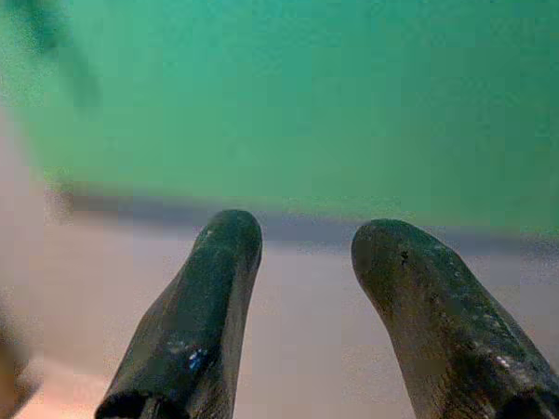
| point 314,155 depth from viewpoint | 9 inches |
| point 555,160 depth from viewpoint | 7 inches |
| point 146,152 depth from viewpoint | 10 inches |
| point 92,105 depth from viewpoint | 10 inches |
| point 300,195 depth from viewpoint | 9 inches |
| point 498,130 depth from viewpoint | 7 inches |
